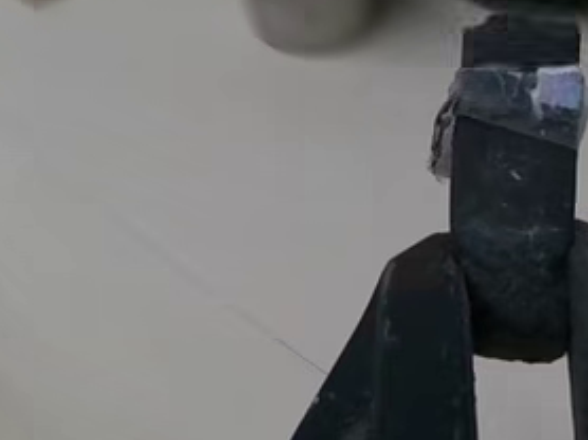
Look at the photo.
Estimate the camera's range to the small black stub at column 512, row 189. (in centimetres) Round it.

Roughly 9 cm

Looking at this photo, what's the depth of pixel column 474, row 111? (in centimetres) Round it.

Roughly 9 cm

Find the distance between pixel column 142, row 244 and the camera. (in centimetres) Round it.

Roughly 36 cm

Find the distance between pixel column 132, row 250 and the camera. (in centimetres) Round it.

Roughly 36 cm

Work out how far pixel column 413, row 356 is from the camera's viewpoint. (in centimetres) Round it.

Roughly 7 cm

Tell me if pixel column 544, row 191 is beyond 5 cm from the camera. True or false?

True

